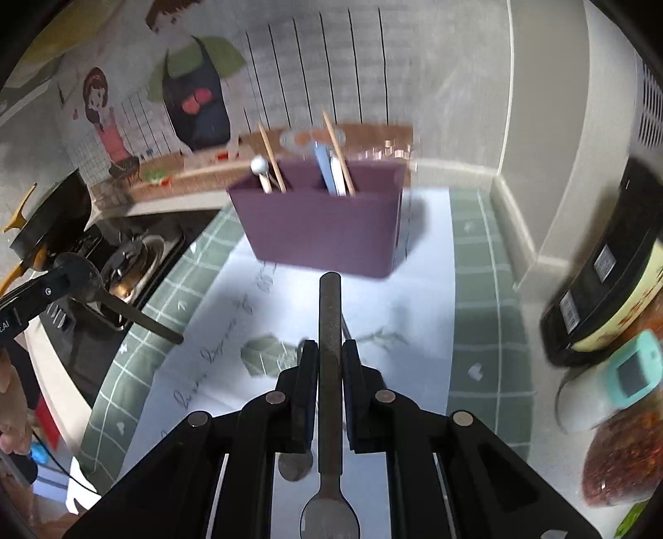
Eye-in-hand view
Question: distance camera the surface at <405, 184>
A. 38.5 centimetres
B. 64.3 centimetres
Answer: A

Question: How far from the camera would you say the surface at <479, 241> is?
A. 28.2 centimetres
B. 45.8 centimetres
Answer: A

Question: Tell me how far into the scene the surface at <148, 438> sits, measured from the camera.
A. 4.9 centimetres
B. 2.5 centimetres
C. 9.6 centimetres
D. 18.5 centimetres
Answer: D

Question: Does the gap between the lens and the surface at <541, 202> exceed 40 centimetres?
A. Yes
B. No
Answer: B

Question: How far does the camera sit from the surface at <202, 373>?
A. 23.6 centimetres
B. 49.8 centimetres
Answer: A

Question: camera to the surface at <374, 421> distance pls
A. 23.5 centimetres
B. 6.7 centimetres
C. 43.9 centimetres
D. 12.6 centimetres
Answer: B

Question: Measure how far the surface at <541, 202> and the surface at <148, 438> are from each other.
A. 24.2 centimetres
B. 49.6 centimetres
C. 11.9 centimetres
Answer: B

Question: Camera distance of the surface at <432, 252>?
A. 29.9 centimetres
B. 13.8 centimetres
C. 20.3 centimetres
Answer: A

